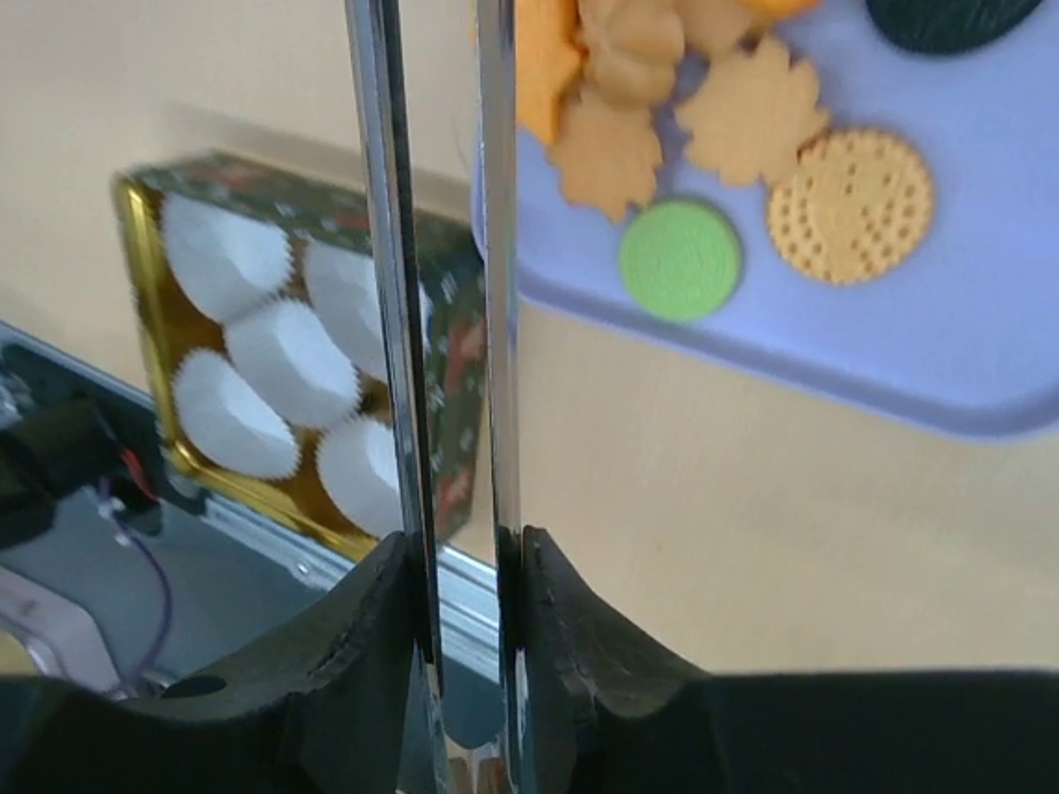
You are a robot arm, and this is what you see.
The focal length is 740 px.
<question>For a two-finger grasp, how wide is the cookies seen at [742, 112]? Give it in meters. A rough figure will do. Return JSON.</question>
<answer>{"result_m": 0.03}</answer>
